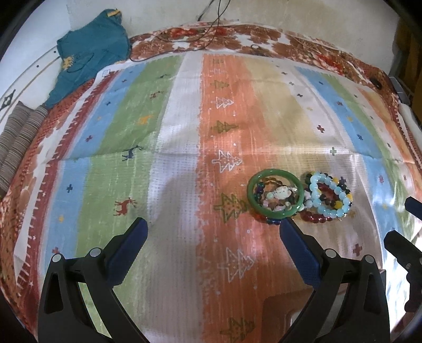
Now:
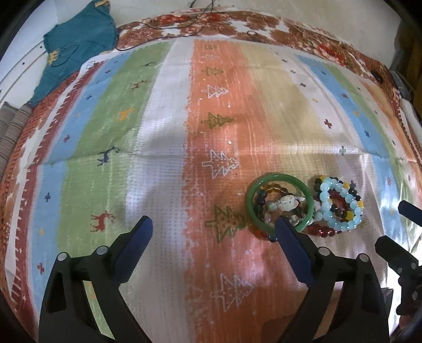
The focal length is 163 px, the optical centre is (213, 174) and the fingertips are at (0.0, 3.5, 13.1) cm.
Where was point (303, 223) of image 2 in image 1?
[294, 208]
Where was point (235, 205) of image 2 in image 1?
[239, 193]
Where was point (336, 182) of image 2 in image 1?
[325, 176]
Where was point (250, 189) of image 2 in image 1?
[251, 181]
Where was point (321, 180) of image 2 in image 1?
[311, 175]
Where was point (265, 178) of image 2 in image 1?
[264, 172]
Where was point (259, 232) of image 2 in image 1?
[259, 215]
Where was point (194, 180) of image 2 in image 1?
[206, 173]
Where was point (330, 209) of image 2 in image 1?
[319, 197]
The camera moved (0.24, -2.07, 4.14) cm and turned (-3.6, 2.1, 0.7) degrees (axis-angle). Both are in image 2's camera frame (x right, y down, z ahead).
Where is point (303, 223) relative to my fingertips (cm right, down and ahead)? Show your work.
In image 1: (294, 208)
Lens distortion: too large to triangulate
Depth ≈ 13.8 cm
Right of the camera ≈ 8.9 cm
Down from the camera ≈ 4.8 cm
Offset = (right, down, depth) − fingertips = (8.9, 4.8, 13.8) − (0.0, 3.5, 13.1) = (8.9, 1.3, 0.7) cm
Would closing now pinch that exact spot? no
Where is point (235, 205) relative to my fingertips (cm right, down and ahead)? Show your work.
In image 1: (239, 193)
Lens distortion: small
With the camera's turn undone = (239, 193) rotated by (3.6, -2.1, -0.7) degrees = (233, 182)
Parallax in y = 182 − 205 = -23 px
Pixels from centre = 182 − 174 = 8 px
Depth = (focal length × move down − pixels from centre × move ahead) ÷ parallax = (163 × (-2.07) − 8 × 4.14) ÷ (-23) = (-337.41 − 33.12) ÷ (-23) = -370.53 ÷ (-23) = 16.1 cm
Right of the camera = (x − centre x) × depth ÷ focal length = (235 − 213) × 16.1 ÷ 163 = 2.2 cm
Down from the camera = (y − centre y) × depth ÷ focal length = (205 − 174) × 16.1 ÷ 163 = 3.1 cm
Offset = (right, down, depth) − fingertips = (2.2, 3.1, 16.1) − (0.0, 3.5, 13.1) = (2.2, -0.4, 3.0) cm
Would closing now pinch that exact spot? no
